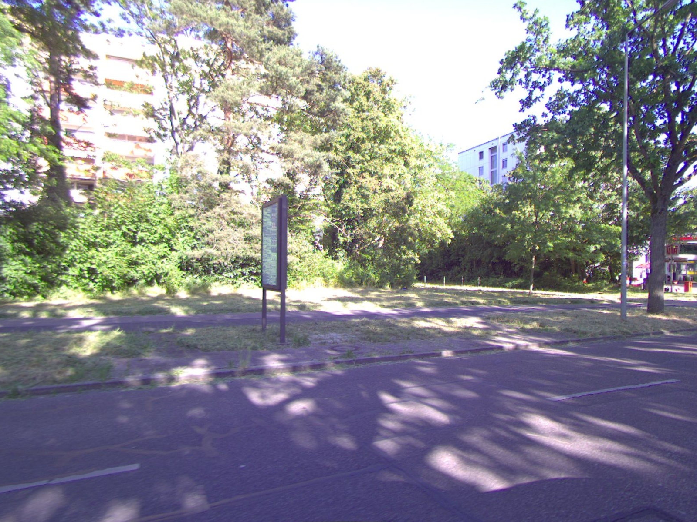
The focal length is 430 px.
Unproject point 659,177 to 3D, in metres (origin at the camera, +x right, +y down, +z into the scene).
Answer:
(10.69, -2.76, 14.76)

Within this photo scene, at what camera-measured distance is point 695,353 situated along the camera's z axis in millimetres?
8366

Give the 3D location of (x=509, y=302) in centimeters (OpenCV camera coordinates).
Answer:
(697, 175, 1860)

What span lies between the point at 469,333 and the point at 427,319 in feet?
6.19

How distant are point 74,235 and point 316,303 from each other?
10558 millimetres

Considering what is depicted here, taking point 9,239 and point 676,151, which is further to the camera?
point 9,239

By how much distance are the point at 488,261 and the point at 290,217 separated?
24.4m

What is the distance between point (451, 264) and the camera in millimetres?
47372

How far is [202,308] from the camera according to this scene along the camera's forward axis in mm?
13857

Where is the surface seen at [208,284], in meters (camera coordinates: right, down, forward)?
(-6.48, 1.04, 19.79)

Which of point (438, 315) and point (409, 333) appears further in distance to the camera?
point (438, 315)

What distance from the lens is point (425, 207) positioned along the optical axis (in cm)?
3369

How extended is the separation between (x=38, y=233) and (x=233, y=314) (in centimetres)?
942

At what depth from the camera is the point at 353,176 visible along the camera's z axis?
29606 mm

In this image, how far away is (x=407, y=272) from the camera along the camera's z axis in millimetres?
34014

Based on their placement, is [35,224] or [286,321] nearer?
[286,321]

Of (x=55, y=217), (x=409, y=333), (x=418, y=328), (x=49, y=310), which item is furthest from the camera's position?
(x=55, y=217)

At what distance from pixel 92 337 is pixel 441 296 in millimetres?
14253

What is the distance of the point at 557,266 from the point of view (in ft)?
116

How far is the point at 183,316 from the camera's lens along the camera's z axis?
12.2 meters

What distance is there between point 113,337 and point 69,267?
32.6 ft

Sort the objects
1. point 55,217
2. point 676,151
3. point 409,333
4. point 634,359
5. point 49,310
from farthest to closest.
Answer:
point 55,217 → point 676,151 → point 49,310 → point 409,333 → point 634,359

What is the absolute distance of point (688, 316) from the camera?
1385 cm
